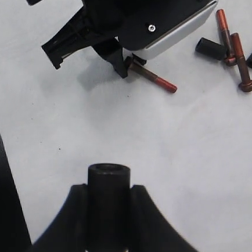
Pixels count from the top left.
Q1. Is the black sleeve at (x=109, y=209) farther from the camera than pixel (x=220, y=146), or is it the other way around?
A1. Pixel (x=220, y=146)

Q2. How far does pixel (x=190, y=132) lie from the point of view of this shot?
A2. About 0.366 metres

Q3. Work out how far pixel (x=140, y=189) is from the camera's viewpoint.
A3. About 0.110 metres

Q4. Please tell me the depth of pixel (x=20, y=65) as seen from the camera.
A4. About 0.346 metres

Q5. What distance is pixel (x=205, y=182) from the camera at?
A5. About 0.364 metres

